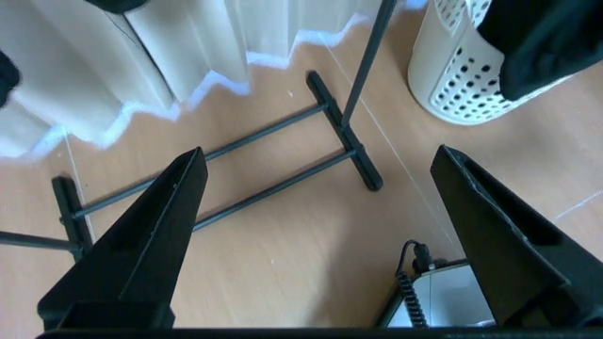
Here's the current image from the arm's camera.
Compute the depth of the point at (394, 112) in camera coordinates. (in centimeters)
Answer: The depth is 96.7 cm.
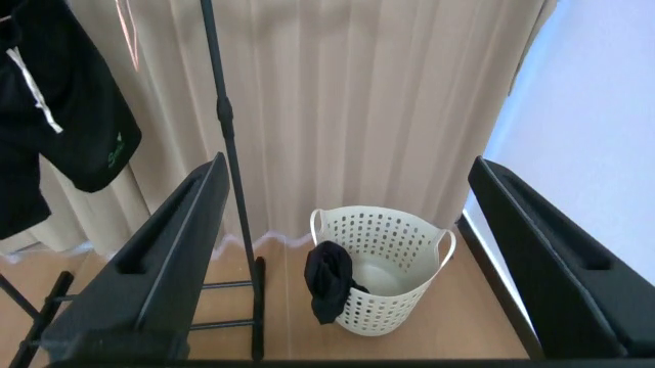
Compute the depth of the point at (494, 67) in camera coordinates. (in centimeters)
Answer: The depth is 107.0 cm.
